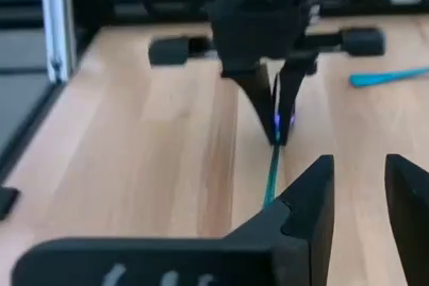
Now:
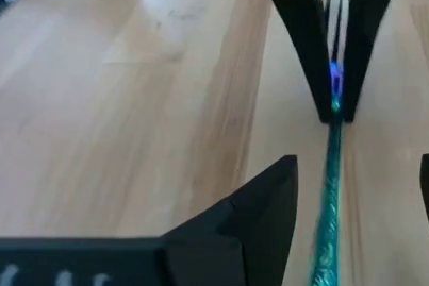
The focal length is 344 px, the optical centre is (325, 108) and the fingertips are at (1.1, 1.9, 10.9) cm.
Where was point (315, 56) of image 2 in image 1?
[266, 114]
